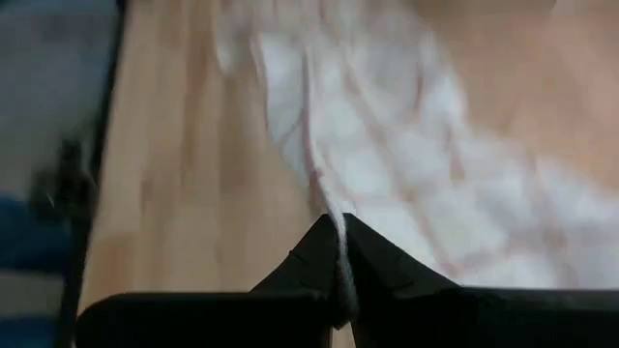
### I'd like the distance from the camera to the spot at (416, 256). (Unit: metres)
It's 0.258 metres away.

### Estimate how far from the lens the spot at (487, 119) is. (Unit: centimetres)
I'd estimate 29.6 centimetres.

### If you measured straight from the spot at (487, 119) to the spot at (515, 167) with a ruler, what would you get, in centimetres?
About 5.3 centimetres.

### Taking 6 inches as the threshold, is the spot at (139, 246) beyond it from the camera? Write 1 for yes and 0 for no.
1

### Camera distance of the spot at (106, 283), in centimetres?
29.3 centimetres from the camera.

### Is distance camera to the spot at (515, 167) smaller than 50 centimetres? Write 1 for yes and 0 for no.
1

